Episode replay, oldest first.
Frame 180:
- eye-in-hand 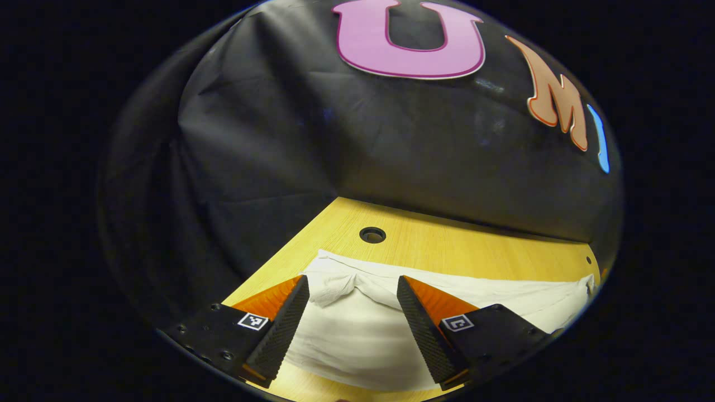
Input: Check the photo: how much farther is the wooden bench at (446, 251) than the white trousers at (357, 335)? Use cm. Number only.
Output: 15.2
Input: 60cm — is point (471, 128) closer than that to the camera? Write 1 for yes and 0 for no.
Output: 1
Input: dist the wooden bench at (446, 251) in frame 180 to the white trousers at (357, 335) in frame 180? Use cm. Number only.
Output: 25.9
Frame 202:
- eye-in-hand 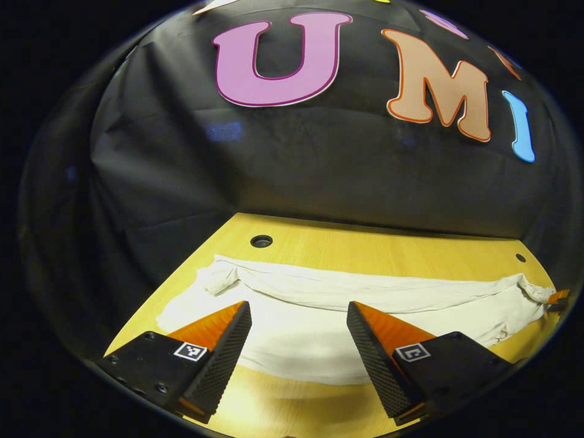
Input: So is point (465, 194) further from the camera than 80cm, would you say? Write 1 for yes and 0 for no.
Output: 0
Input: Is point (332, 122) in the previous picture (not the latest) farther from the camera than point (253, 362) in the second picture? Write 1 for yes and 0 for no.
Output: 1
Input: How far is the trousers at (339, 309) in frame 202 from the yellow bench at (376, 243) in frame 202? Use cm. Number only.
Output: 21.4
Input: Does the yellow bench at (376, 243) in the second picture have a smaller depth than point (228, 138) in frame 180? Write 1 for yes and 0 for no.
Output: 0
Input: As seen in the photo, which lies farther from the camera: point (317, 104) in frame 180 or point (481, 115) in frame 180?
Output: point (317, 104) in frame 180
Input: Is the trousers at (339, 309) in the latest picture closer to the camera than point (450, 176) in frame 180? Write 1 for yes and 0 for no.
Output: 1
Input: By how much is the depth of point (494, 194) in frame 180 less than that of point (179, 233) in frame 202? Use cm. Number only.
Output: 10.7
